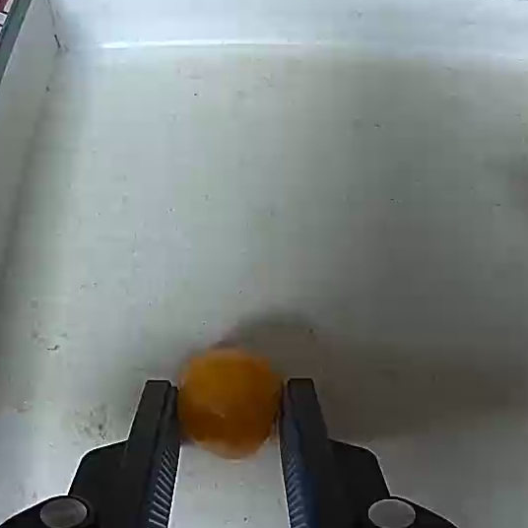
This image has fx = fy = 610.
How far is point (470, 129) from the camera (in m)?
0.17
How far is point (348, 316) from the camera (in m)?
0.14
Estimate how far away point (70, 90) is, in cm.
18.4
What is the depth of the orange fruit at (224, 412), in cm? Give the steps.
Actual size ≈ 2.2 cm
Opposite edges: (216, 453), (237, 348)
Size in pixels = √((237 − 216)² + (453 − 348)²) = 107 px
Depth = focal length × actual size / size in pixels = 610 × 2.2 / 107 = 12.5 cm
